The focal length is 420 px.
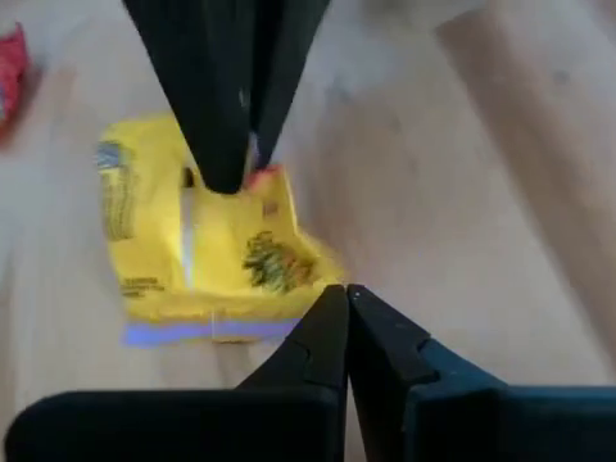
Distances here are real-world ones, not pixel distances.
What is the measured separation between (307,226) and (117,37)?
0.526 feet

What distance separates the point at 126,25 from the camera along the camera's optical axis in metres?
0.215

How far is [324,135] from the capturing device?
0.145m

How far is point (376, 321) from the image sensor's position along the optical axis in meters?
0.082

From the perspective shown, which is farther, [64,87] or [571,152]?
[64,87]

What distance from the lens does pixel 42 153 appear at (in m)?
0.199

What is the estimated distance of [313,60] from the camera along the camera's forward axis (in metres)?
0.160

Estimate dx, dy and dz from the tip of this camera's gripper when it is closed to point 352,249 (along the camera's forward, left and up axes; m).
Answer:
(0.016, -0.002, 0.013)

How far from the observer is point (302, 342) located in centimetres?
7.2

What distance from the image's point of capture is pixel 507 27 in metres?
0.135

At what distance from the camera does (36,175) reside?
0.195 m

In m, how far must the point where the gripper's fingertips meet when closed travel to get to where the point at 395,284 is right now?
0.016

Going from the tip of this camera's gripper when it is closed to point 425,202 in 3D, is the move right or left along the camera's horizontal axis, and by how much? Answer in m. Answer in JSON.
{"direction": "right", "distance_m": 0.023}

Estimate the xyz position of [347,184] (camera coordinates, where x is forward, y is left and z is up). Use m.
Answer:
(0.134, -0.013, 0.015)

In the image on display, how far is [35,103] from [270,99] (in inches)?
7.12

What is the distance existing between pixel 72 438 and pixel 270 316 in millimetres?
91

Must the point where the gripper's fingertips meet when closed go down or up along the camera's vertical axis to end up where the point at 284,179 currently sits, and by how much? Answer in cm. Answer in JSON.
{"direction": "up", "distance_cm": 3.5}

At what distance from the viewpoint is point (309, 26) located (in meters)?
0.105

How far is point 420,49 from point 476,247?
0.075 m

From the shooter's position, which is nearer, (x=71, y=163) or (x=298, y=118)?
(x=298, y=118)

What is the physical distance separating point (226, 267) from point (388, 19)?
4.26 inches

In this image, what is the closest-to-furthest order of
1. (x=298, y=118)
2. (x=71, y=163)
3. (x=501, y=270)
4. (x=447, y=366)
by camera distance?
(x=447, y=366) < (x=501, y=270) < (x=298, y=118) < (x=71, y=163)

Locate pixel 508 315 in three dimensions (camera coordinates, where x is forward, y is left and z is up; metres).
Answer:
(0.104, -0.051, -0.021)

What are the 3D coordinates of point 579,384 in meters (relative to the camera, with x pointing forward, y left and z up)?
(0.094, -0.062, -0.035)

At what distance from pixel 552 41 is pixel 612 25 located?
16mm

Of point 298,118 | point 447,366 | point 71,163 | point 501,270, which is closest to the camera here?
point 447,366
